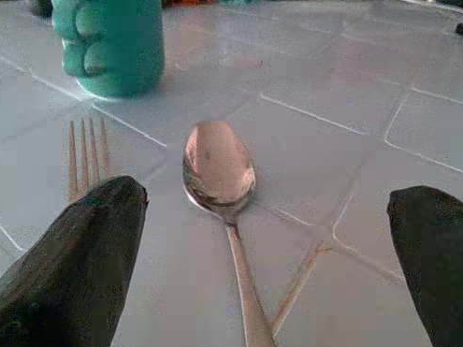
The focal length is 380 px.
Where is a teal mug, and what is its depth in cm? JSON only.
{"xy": [107, 17], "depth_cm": 25.6}
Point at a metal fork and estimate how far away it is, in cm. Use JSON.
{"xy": [78, 187], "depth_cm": 21.2}
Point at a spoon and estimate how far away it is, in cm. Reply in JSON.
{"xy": [219, 175], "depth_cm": 20.5}
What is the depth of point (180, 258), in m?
0.171
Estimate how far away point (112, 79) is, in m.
0.287
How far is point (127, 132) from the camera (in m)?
0.261
